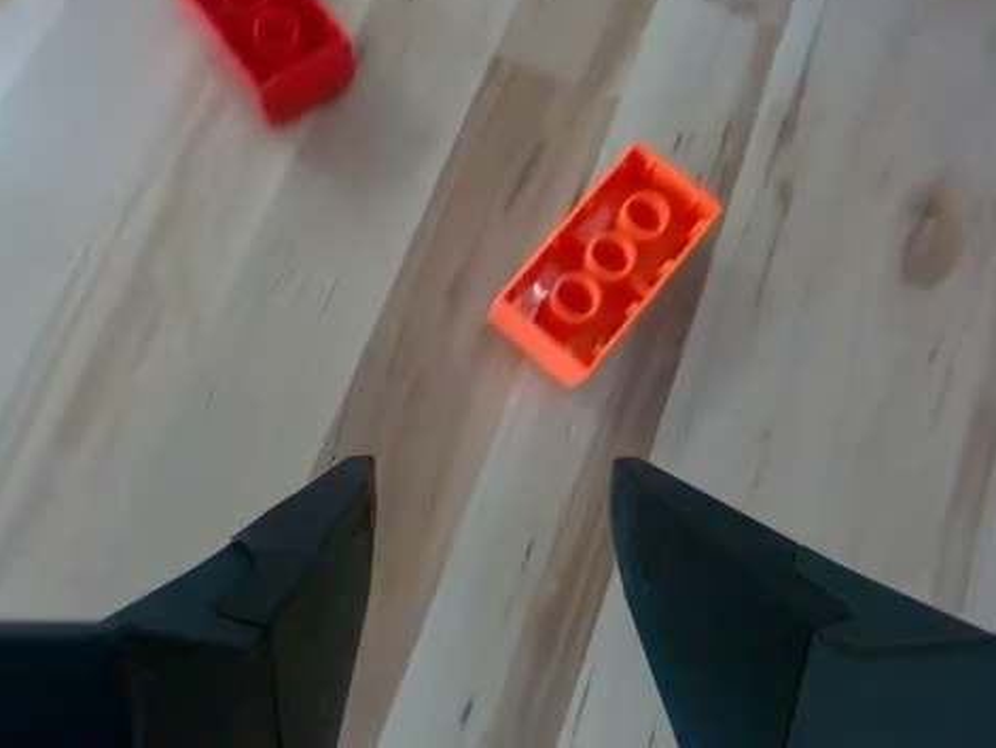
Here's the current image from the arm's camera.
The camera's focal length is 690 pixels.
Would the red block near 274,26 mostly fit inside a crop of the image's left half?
yes
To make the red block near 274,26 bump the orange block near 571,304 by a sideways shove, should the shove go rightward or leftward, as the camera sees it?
rightward
